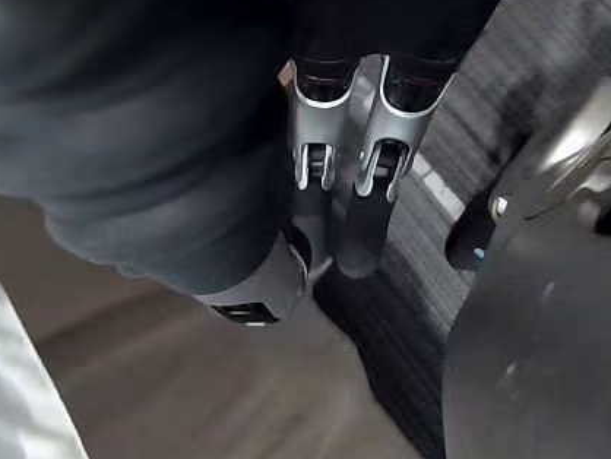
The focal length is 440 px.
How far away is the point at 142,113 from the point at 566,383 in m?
0.077

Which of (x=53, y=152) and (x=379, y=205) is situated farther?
(x=379, y=205)

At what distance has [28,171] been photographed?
6.1 cm

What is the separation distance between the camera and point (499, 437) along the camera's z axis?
0.289 ft

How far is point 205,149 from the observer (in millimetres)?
66

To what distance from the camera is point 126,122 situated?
0.058 m

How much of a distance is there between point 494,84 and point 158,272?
58.0 centimetres

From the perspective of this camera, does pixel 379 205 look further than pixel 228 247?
Yes

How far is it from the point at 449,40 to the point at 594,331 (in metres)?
0.057

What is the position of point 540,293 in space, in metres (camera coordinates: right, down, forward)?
(0.046, 0.013, 0.092)

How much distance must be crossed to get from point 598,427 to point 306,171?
96mm

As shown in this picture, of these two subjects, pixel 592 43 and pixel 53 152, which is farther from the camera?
pixel 592 43

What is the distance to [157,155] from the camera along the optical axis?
0.062m

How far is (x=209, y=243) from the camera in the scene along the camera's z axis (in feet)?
0.251

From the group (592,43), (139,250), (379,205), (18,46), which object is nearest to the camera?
(18,46)

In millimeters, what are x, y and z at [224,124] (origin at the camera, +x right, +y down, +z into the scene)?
(-12, -16, 67)

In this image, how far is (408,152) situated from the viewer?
12.9 centimetres

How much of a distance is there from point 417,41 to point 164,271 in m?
0.064

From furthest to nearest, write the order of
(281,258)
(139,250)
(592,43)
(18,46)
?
(592,43), (281,258), (139,250), (18,46)

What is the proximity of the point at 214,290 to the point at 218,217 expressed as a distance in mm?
23

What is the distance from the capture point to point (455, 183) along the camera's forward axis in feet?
2.004

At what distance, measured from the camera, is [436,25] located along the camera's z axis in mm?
84

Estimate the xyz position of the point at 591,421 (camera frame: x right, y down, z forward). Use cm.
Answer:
(4.3, 2.9, 6.8)
